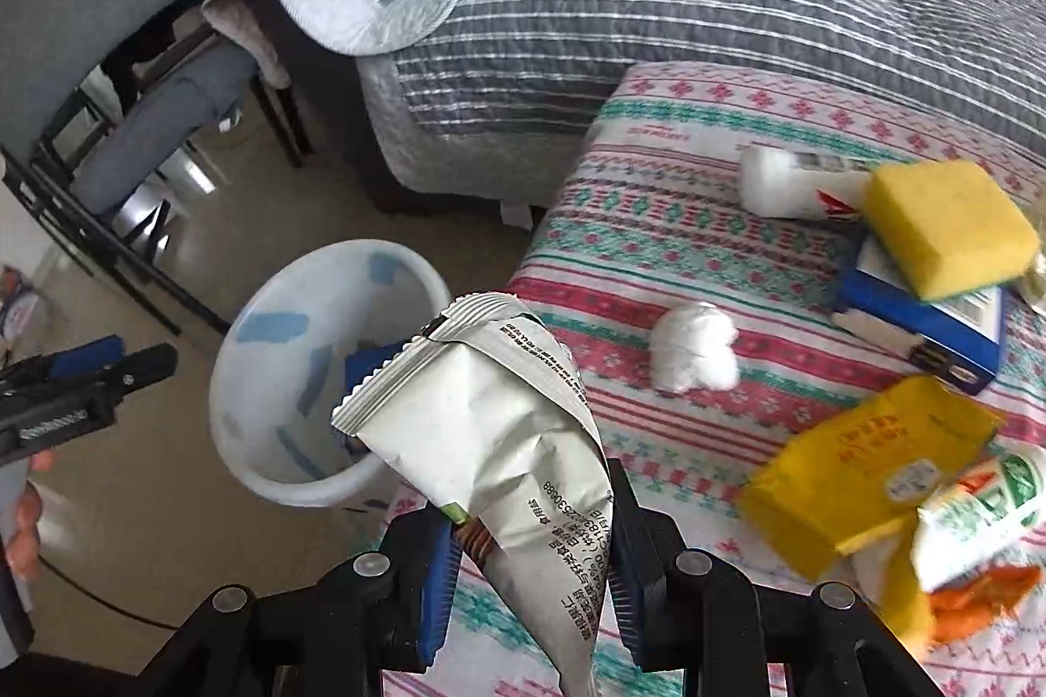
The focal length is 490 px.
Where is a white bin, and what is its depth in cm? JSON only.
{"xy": [366, 293], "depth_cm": 36.2}
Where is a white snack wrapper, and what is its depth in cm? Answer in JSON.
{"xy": [479, 413], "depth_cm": 10.1}
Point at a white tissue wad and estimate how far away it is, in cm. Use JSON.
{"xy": [693, 339], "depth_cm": 18.9}
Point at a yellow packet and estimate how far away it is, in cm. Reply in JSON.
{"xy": [841, 487], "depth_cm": 13.4}
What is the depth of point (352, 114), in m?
0.60
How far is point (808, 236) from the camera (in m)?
0.22
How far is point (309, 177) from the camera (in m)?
1.01
